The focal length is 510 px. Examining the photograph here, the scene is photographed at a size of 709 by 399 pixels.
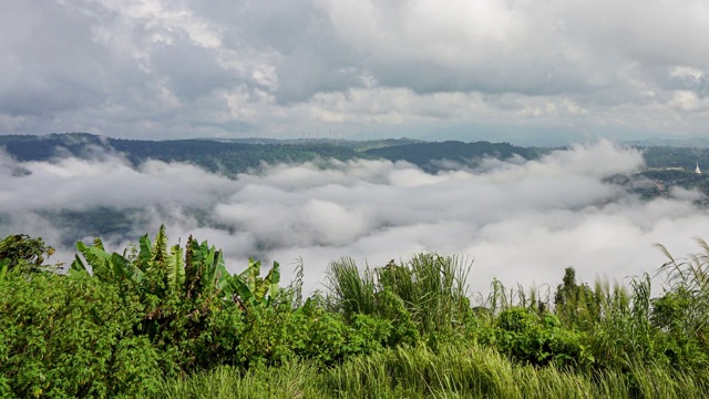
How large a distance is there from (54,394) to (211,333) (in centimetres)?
187

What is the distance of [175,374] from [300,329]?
1.55 m

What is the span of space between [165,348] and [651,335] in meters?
5.63

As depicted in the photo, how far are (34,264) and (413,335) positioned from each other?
5.23 meters

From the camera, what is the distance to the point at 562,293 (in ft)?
39.3

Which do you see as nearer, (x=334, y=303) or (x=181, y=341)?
(x=181, y=341)

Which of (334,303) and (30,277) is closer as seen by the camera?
(30,277)

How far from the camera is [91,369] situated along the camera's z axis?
14.2 feet

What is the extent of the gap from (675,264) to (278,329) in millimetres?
5174

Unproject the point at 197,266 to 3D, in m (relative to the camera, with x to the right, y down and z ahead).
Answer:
(-2.00, 0.85, 6.49)

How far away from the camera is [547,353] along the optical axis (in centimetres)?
613

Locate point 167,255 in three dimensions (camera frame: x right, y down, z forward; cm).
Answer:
(-234, 70, 637)

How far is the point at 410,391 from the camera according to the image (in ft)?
17.1

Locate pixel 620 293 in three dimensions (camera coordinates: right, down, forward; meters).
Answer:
(3.48, 1.22, 6.66)

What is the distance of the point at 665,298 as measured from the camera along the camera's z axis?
6.30 m

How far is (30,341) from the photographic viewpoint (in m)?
4.14

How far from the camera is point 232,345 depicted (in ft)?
19.5

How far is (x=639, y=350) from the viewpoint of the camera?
18.6ft

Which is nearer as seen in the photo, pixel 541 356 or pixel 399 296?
pixel 541 356

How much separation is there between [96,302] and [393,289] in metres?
4.32

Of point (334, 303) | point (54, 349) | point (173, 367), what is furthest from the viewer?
point (334, 303)

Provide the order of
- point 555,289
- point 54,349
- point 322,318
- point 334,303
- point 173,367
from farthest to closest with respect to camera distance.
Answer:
point 555,289 > point 334,303 > point 322,318 > point 173,367 > point 54,349

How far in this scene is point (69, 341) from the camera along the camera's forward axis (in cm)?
440
